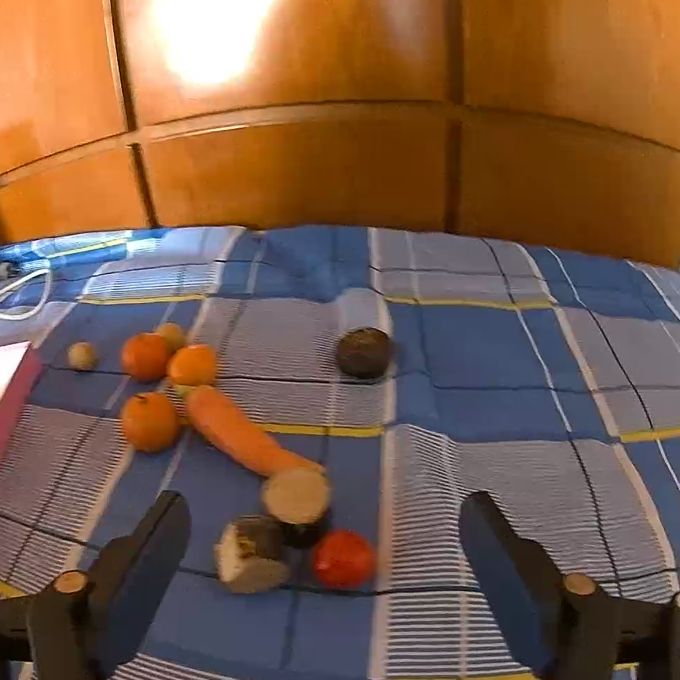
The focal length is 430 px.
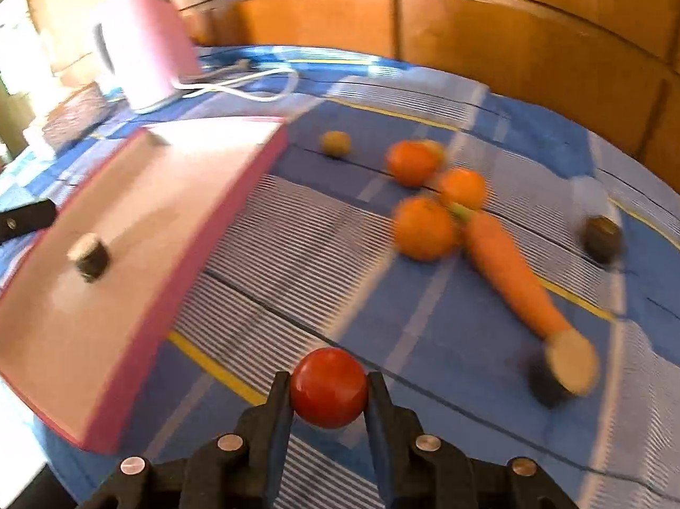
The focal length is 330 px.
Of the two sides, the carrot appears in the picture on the right.
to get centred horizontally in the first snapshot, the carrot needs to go right.
